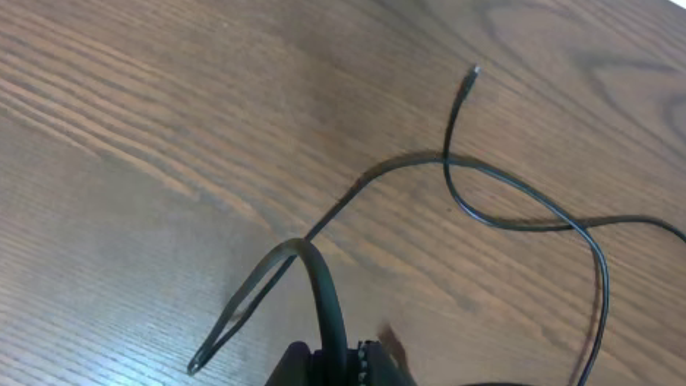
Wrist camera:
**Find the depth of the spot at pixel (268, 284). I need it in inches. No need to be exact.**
Approximately 14 inches.

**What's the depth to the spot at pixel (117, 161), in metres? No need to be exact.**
Approximately 0.35 metres.

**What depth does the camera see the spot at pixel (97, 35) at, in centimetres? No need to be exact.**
Approximately 36 centimetres.

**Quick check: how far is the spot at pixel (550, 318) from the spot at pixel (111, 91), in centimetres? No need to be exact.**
Approximately 40 centimetres.

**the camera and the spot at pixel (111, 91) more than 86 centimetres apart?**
Nope.

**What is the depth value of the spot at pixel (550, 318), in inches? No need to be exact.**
Approximately 16 inches.

